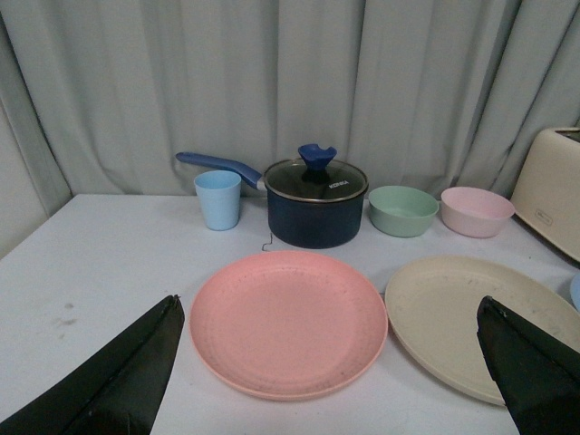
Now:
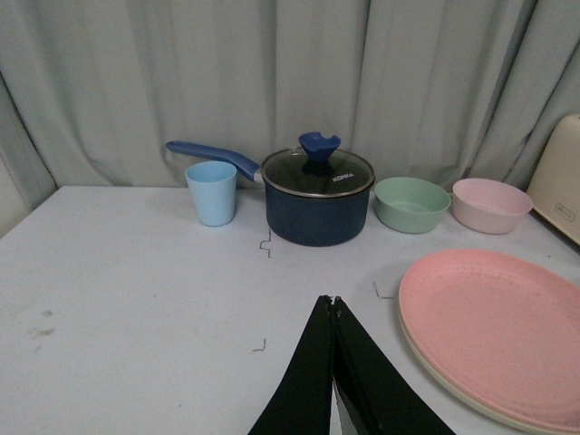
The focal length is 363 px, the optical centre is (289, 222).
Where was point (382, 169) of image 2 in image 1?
[376, 177]
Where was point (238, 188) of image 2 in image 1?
[242, 196]
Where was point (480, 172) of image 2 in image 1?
[467, 181]
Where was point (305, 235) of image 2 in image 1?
[304, 237]
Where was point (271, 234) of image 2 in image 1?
[272, 237]
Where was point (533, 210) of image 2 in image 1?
[515, 215]
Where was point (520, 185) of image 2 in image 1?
[505, 192]
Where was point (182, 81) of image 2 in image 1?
[192, 97]
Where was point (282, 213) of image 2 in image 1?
[282, 217]
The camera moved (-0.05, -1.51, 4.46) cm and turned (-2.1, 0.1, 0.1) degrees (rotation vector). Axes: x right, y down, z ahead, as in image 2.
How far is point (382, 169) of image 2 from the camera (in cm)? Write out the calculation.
Same point in image 1: (376, 177)
Lens distortion: small
Without the rotation = (376, 177) rotated by (2.1, -0.1, -0.1) degrees = (376, 163)
Parallax in x = 376 - 382 = -6 px, too small to triangulate
Estimated depth: about 61.2 cm
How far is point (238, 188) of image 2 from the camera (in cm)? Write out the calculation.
Same point in image 1: (242, 196)
Lens distortion: small
Without the rotation = (242, 196) rotated by (2.1, -0.1, -0.1) degrees = (241, 183)
Parallax in y = 183 - 188 = -5 px, too small to triangulate
Estimated depth: about 67.2 cm
